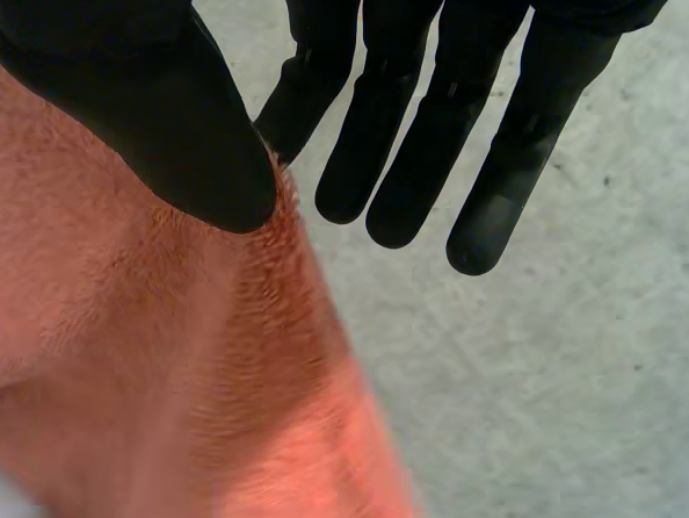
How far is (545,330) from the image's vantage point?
62.4 centimetres

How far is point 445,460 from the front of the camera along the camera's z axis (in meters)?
0.652

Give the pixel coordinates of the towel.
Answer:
[142,335]

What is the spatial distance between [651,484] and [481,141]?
0.503 meters

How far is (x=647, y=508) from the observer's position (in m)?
0.596

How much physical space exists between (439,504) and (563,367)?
0.861ft

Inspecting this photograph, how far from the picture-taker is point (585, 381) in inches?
24.13

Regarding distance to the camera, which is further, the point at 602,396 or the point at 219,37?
the point at 219,37

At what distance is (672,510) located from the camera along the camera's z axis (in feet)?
1.935

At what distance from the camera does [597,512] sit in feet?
1.997

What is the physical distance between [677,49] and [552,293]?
0.347 metres

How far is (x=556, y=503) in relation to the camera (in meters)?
0.620

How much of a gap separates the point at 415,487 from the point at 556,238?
0.404 metres

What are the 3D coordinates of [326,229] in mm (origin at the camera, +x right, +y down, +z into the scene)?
(-27, -44, 691)

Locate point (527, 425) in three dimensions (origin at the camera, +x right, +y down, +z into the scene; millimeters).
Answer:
(250, 228, 628)

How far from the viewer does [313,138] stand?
27.43 inches
